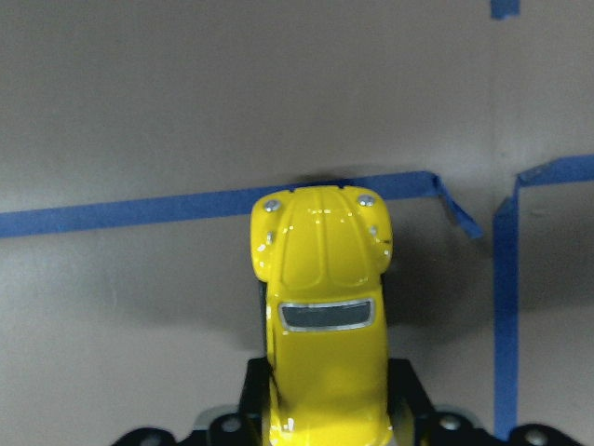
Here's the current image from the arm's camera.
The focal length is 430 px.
What depth does the camera see the car at (326, 317) at in centimetres? Answer: 13.3
What's the camera's distance to the spot at (515, 186) in centimetres? Answer: 16.7
The spot at (29, 25) — depth in centimetres? Answer: 15.8
